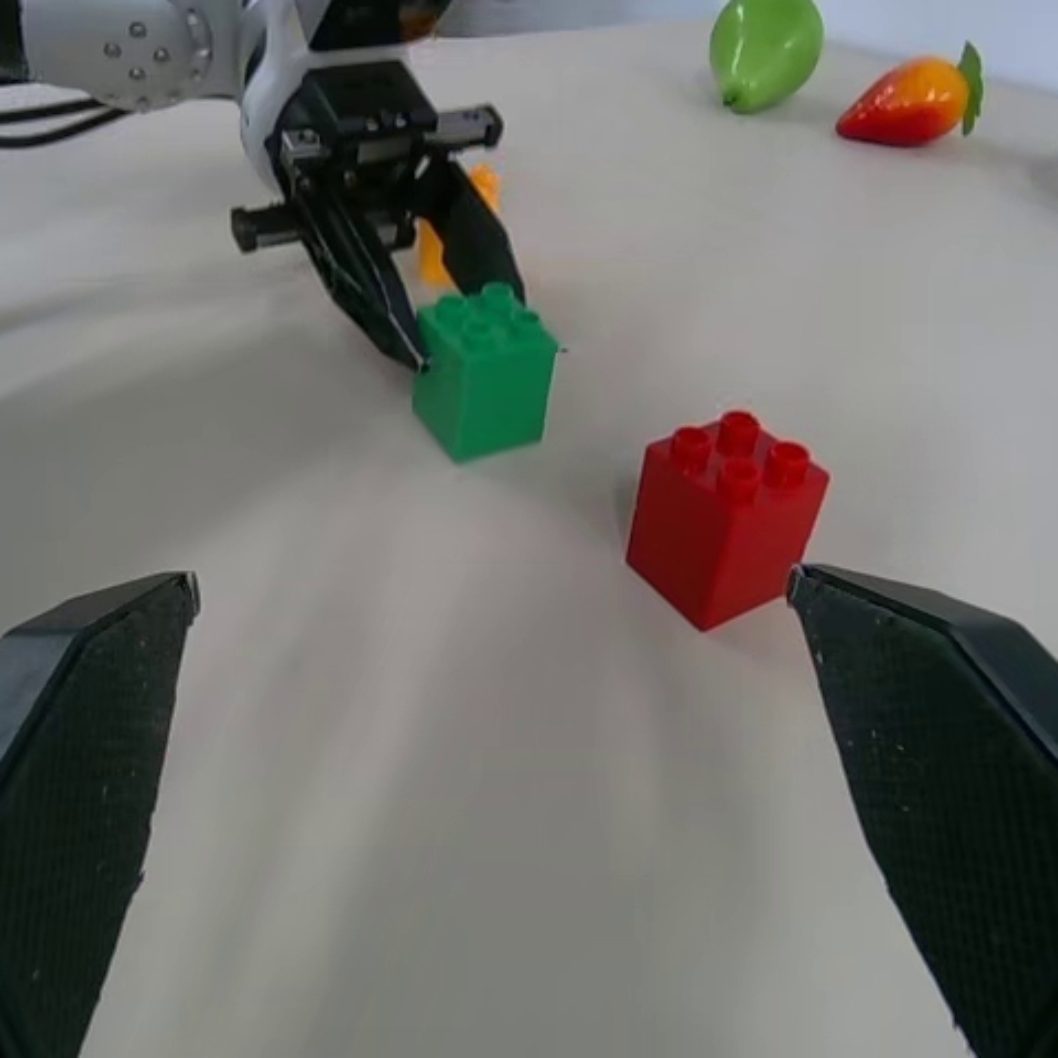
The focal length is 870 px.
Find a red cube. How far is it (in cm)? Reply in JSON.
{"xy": [724, 516], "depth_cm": 19.6}
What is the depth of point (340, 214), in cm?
27.7
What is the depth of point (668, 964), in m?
0.151
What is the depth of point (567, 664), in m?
0.206
